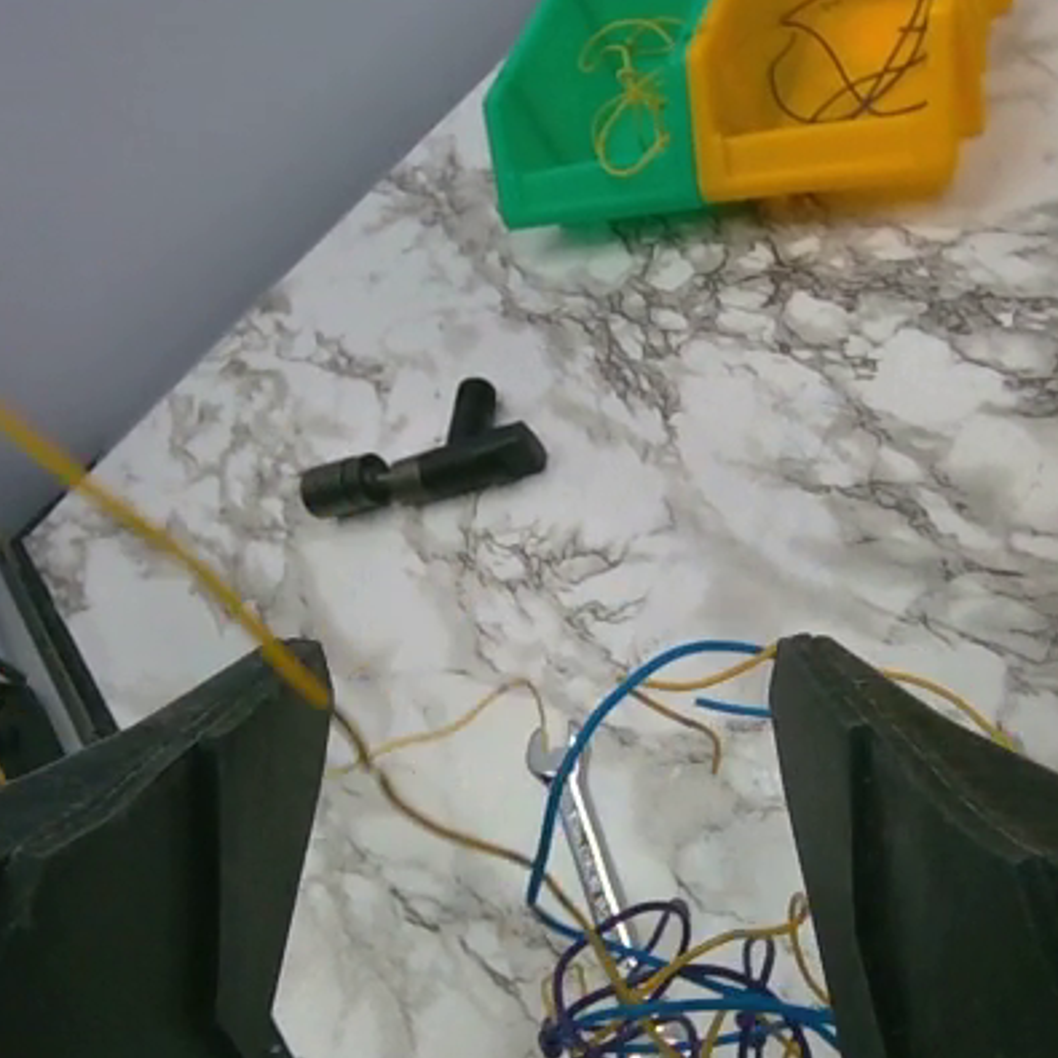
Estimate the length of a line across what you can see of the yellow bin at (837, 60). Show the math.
Physical span: about 12.9 cm
Opposite edges: (695, 38), (987, 38)
Apparent span = 987 - 695 = 292 px
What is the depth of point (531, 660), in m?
0.44
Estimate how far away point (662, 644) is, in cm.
41.5
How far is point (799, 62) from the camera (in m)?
0.55
